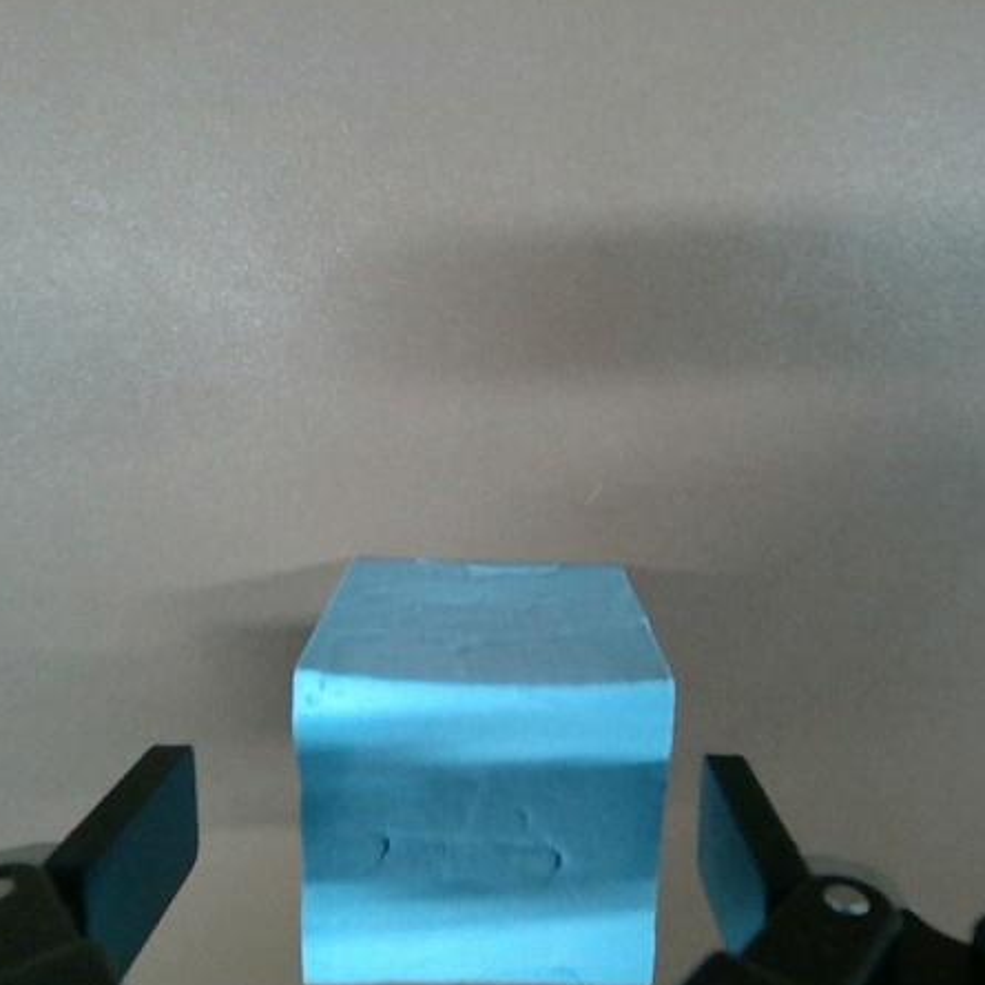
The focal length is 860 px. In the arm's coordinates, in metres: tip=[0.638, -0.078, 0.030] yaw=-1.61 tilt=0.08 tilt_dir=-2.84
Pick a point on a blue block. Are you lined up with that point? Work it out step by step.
Blue block: at (477, 815)
Where the gripper would land: (448, 803)
Offset right in the image ≈ 0.005 m
Offset up in the image ≈ 0.015 m
Image right, in the arm's axes = (cos(yaw), sin(yaw)) = (cos(-1.61), sin(-1.61)) = (-0.039, -0.999)
Image up, in the arm's axes = (-sin(yaw), cos(yaw)) = (0.999, -0.039)
Move = offset right × image right + offset up × image up = 0.005 × (-0.039, -0.999) + 0.015 × (0.999, -0.039) = (0.015, -0.006) m
Goal = tip + move = (0.638, -0.078) + (0.015, -0.006) = (0.653, -0.084) m
Distance to move = √(0.015² + (-0.006)²) = 0.016 m
Lined up (within 0.02 m)? 0.016 < 0.02, so yes
